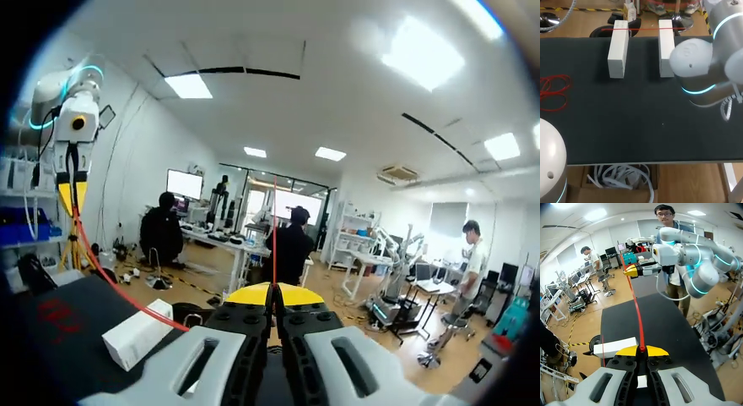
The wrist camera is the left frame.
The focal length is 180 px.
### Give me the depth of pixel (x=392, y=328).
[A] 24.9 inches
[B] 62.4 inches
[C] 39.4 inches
B

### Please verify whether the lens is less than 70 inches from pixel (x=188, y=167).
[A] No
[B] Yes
A

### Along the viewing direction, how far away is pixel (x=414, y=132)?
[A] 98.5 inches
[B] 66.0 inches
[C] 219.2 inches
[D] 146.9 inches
B

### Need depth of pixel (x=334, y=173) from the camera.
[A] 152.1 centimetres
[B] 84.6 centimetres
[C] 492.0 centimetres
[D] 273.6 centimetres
C

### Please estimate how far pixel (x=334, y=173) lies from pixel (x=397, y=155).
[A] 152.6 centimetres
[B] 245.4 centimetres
B

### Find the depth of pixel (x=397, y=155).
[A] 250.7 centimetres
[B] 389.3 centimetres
A

